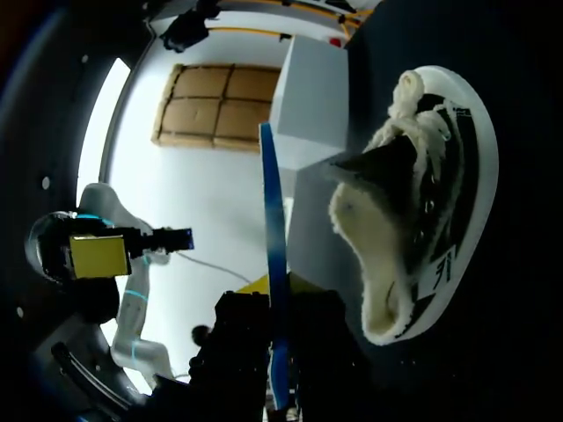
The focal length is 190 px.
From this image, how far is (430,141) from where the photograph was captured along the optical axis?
0.242ft

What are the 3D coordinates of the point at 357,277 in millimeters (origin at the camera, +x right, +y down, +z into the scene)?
(115, 104, 249)

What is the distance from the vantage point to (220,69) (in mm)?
1251

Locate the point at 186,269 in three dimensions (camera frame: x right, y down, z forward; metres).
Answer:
(-0.849, 0.549, 1.451)

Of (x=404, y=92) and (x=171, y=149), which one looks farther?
(x=171, y=149)

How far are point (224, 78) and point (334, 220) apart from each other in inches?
65.53

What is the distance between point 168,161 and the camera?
1.38m

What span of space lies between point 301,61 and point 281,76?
219 mm

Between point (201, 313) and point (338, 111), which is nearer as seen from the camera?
point (338, 111)

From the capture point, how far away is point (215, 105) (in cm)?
128.4

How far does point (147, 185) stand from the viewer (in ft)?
4.46

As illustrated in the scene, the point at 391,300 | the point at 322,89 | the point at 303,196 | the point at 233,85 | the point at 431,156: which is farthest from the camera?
the point at 233,85

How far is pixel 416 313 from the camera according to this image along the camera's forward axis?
92 mm

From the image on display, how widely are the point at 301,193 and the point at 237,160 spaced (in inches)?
40.23

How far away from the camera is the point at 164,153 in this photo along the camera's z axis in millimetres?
1366

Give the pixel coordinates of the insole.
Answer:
(274,202)

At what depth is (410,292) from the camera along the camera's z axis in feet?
0.27

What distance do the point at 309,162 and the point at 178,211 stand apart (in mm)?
1343
